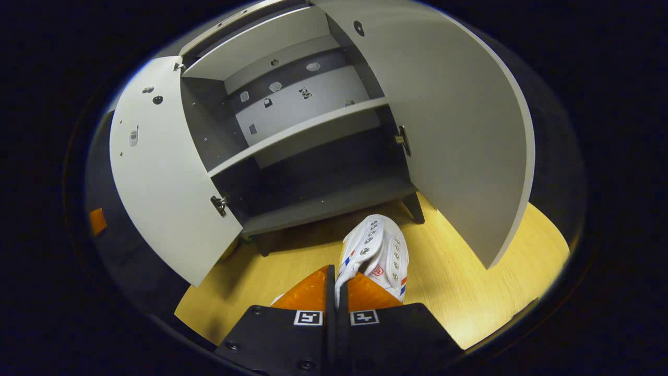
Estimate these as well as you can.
The bottom shelf @ (323, 206) sits 39 cm from the camera.
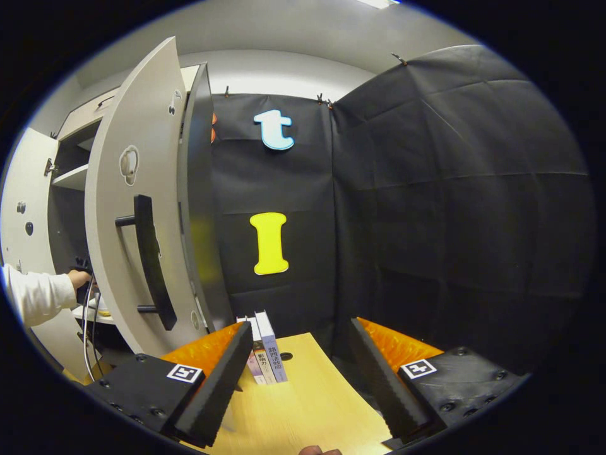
The surface at (195, 90) sits 34 cm from the camera.
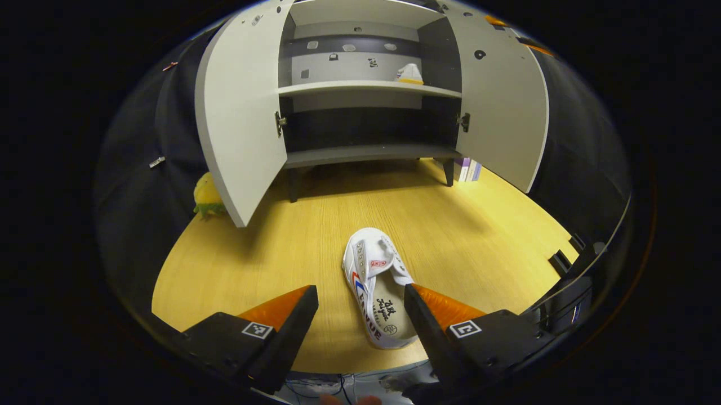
The table @ (236, 264) sits 27 cm from the camera.
